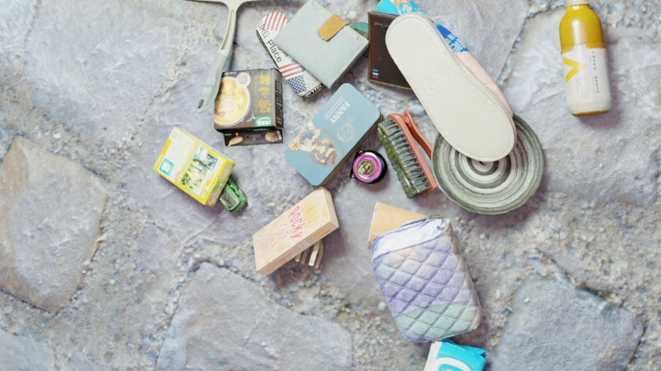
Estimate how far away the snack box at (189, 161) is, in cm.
125.4
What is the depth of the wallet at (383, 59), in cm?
117.6
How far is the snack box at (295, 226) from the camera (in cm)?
119.5
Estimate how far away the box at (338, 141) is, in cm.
120.6
